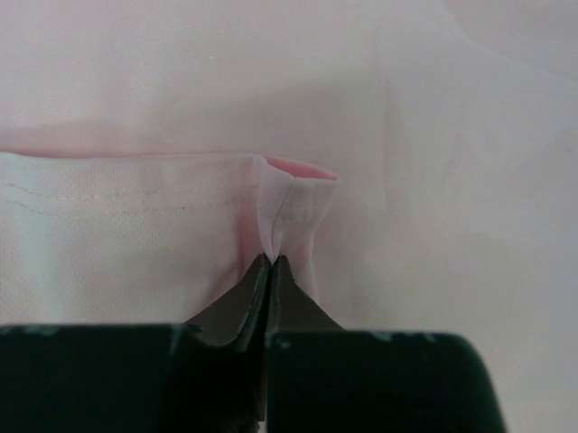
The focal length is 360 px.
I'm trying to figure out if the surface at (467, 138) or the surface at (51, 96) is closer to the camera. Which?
The surface at (51, 96)

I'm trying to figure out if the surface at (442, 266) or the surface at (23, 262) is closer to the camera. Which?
The surface at (23, 262)

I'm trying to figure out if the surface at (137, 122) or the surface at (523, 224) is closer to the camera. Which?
The surface at (137, 122)

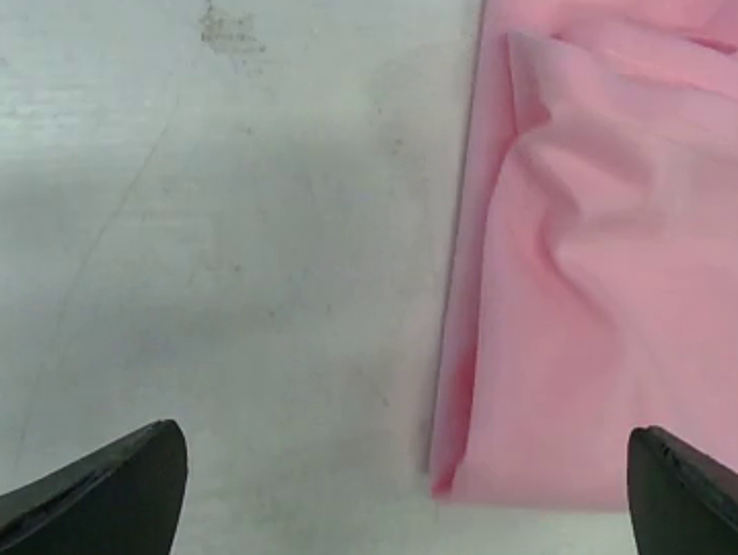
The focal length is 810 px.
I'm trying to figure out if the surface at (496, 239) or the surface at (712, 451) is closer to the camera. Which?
The surface at (496, 239)

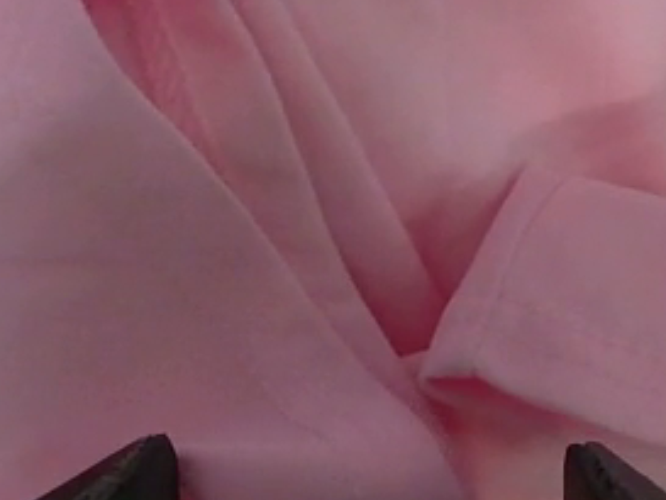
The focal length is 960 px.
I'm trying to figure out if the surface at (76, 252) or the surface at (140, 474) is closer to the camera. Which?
The surface at (140, 474)

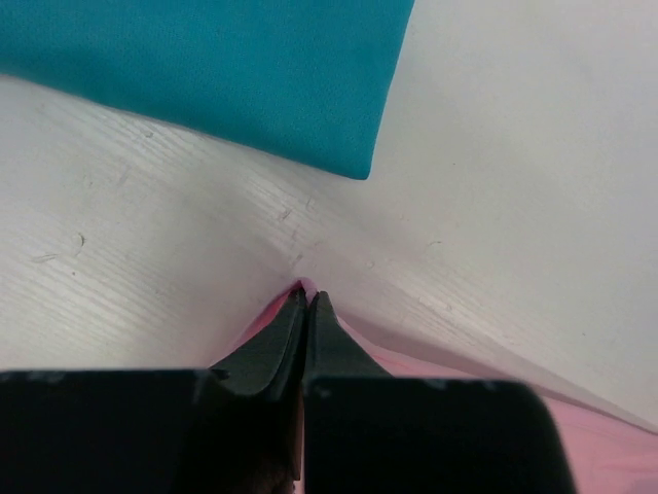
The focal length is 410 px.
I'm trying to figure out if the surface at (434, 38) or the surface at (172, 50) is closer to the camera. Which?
The surface at (172, 50)

